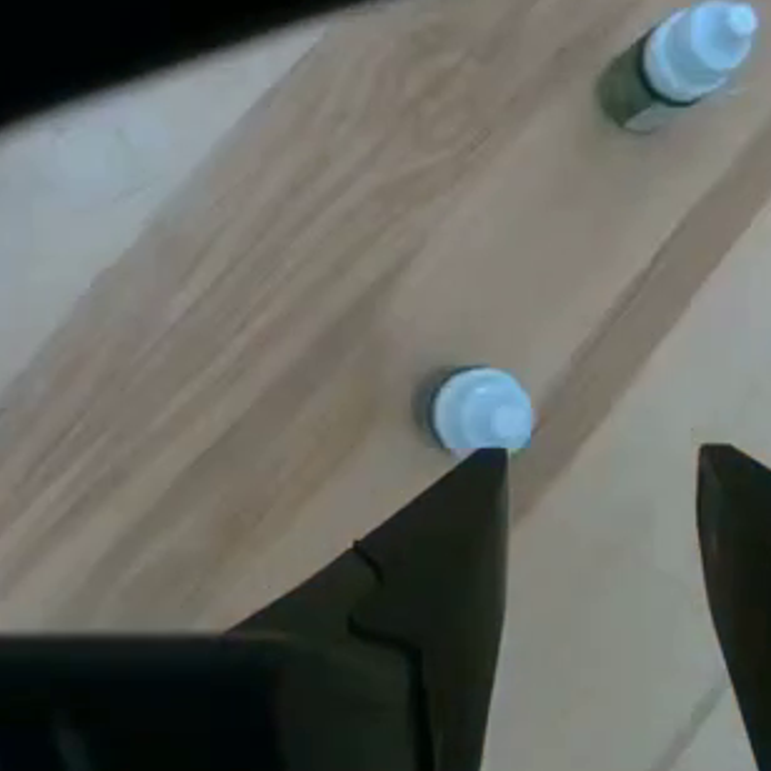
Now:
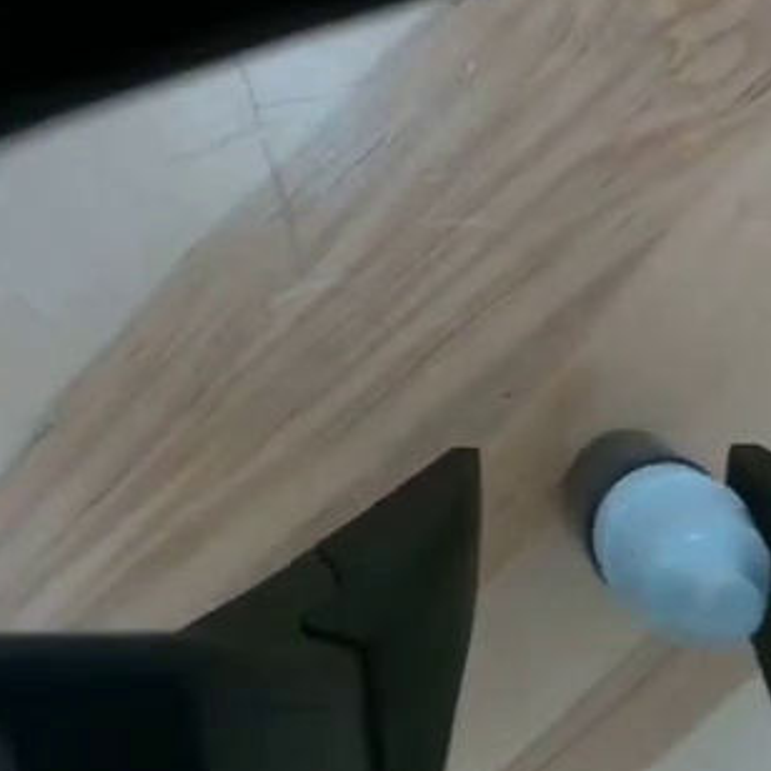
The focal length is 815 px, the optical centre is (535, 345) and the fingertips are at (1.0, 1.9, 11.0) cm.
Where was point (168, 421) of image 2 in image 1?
[92, 397]
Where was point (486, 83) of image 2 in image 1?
[299, 147]
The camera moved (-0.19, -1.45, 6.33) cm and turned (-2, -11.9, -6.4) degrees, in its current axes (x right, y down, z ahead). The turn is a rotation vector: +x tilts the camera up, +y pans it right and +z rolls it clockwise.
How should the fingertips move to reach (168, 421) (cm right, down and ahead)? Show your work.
Match in image 1: (92, 397)
Lens distortion: small
Corrected for the turn = (92, 397) rotated by (2, 11.9, 6.4) degrees = (290, 329)
Shift in x = 290 − 168 = 122 px
Pixels from centre = 290 − 535 = -245 px
Depth = (focal length × move right − pixels from centre × move ahead) / shift = (815 × (-0.19) − (-245) × 6.33) / 122 = (-154.85 − (-1550.85)) / 122 = 1396 / 122 = 11.4 cm
Right of the camera = (x − centre x) × depth / focal length = (168 − 535) × 11.4 / 815 = -5.1 cm
Down from the camera = (y − centre y) × depth / focal length = (421 − 345) × 11.4 / 815 = 1.1 cm
Offset = (right, down, depth) − fingertips = (-5.1, 1.1, 11.4) − (1.0, 1.9, 11.0) = (-6.1, -0.8, 0.4) cm
Between the fingers? no
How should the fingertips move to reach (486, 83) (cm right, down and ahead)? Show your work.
Match in image 1: (299, 147)
Lens distortion: small
Corrected for the turn = (299, 147) rotated by (2, 11.9, 6.4) degrees = (497, 109)
Shift in y = 109 − 83 = 26 px
Pixels from centre = 109 − 345 = -236 px
Depth = (focal length × move down − pixels from centre × move ahead) / shift = (815 × (-1.45) − (-236) × 6.33) / 26 = (-1181.75 − (-1493.88)) / 26 = 312.13 / 26 = 12.0 cm
Right of the camera = (x − centre x) × depth / focal length = (486 − 535) × 12.0 / 815 = -0.7 cm
Down from the camera = (y − centre y) × depth / focal length = (83 − 345) × 12.0 / 815 = -3.9 cm
Offset = (right, down, depth) − fingertips = (-0.7, -3.9, 12.0) − (1.0, 1.9, 11.0) = (-1.7, -5.8, 1.0) cm
Between the fingers? no
